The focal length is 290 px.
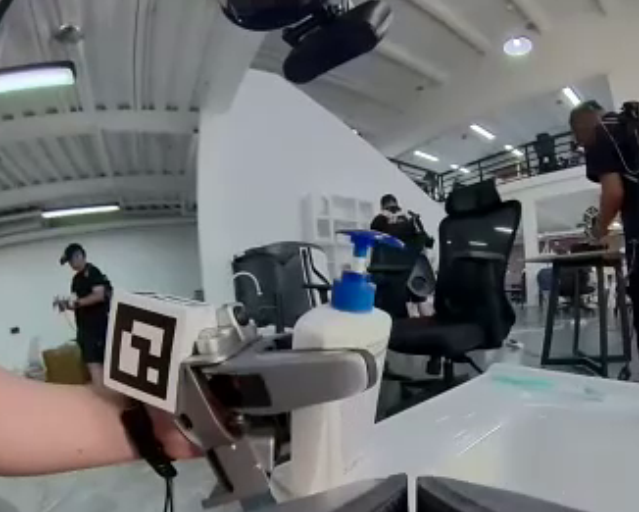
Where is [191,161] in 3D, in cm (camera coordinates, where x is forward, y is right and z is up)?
(425.6, -179.0, 131.8)

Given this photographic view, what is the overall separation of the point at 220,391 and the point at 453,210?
5.245 ft

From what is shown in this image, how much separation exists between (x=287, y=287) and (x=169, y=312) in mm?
2250

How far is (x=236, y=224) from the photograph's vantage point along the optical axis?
3.32 metres

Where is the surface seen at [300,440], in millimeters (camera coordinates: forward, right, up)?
(181, -19, -123)

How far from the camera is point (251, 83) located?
3.68m

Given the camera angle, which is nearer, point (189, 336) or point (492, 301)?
point (189, 336)

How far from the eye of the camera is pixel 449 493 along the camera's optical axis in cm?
6.7

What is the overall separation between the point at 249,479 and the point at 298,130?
418.6 cm

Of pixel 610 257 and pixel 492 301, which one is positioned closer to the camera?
pixel 492 301

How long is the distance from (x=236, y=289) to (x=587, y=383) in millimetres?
2515

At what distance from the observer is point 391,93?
22.742ft

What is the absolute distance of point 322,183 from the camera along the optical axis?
4061 millimetres

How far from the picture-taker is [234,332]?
23.0cm

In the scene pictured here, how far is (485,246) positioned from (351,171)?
10.703ft

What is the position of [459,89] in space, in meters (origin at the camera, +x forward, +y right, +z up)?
(6.222, 2.949, 4.065)

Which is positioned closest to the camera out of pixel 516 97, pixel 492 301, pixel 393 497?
pixel 393 497

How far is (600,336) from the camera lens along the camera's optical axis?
3.832 feet

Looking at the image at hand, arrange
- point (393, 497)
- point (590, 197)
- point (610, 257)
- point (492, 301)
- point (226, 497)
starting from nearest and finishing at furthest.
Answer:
point (393, 497) → point (226, 497) → point (492, 301) → point (610, 257) → point (590, 197)

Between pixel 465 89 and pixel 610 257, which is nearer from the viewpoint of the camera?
pixel 610 257

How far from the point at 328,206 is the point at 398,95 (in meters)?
4.74

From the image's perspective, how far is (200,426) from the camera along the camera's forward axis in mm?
172

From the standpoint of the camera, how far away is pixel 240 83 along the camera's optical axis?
245.2 cm
